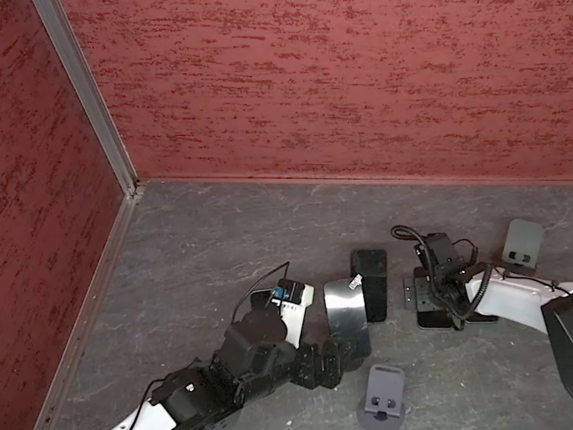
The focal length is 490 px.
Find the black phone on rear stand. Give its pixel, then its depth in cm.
(372, 266), 94.0 cm
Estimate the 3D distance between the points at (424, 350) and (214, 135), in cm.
68.4
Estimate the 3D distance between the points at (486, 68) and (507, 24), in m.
0.095
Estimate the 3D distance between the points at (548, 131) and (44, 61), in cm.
107.2
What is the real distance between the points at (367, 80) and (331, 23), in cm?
14.6
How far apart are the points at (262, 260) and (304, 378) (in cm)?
44.9
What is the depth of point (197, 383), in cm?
57.0
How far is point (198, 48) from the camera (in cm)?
98.0
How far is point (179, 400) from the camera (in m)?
0.549
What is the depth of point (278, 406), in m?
0.885
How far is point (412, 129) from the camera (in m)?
1.133
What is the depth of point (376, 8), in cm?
90.8
